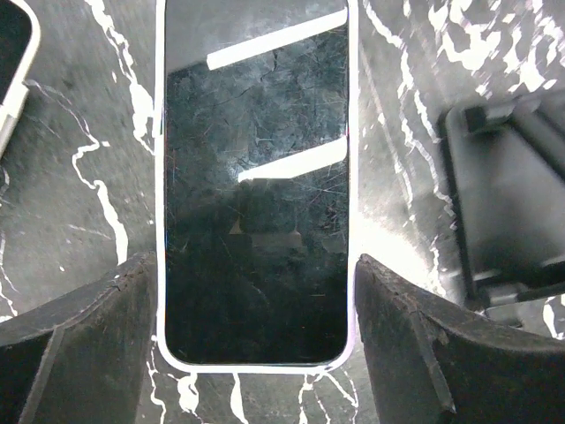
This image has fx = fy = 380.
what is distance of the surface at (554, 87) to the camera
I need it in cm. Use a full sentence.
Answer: The surface at (554, 87) has a depth from the camera of 22.9 cm.
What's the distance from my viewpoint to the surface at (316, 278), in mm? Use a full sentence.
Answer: From the lens, the surface at (316, 278) is about 142 mm away.
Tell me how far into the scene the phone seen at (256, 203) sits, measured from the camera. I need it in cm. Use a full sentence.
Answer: The depth of the phone seen at (256, 203) is 13.9 cm.
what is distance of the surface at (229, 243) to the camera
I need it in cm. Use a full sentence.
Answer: The distance from the camera to the surface at (229, 243) is 13.9 cm.
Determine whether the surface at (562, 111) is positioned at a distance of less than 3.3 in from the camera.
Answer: no
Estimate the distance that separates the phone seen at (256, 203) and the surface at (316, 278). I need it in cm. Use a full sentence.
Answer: The Euclidean distance from the phone seen at (256, 203) to the surface at (316, 278) measures 3.6 cm.
